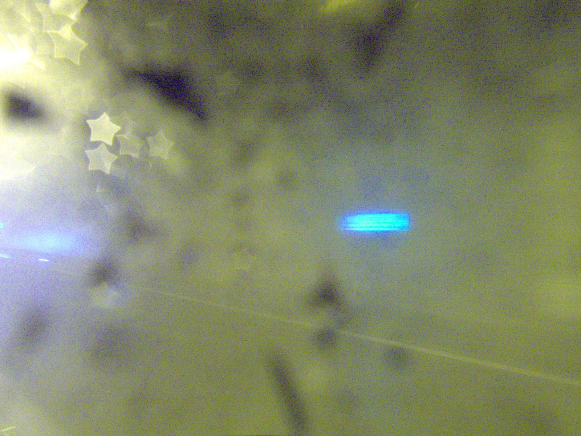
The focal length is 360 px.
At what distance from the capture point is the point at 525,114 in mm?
5174

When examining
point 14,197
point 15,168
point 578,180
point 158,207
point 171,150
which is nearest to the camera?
point 578,180

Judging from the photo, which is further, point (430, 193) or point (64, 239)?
point (64, 239)

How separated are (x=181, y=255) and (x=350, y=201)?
17.2 ft

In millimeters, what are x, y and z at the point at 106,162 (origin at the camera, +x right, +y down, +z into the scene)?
(-6466, -1886, 12313)

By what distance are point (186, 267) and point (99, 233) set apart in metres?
5.61

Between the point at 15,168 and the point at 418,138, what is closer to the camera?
the point at 418,138

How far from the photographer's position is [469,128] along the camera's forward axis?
18.2 feet

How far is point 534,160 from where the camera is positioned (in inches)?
202

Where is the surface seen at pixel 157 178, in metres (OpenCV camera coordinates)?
(-4.00, -1.17, 10.64)

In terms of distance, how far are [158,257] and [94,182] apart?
5208 millimetres

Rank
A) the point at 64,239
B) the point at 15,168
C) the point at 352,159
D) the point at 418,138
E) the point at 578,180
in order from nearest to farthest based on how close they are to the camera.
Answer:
the point at 578,180, the point at 418,138, the point at 352,159, the point at 64,239, the point at 15,168

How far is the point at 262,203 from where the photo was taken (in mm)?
8152

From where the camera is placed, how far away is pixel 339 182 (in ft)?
22.7

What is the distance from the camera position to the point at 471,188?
560cm

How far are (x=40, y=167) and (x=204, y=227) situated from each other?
1174cm

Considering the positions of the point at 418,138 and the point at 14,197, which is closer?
the point at 418,138

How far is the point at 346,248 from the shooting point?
675 cm

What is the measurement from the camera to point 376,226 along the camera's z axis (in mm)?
6417

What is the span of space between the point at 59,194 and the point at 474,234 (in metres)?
16.5

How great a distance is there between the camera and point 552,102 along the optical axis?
4.97 metres

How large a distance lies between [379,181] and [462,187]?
132cm

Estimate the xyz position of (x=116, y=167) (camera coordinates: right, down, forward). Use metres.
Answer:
(-5.97, -1.68, 11.99)
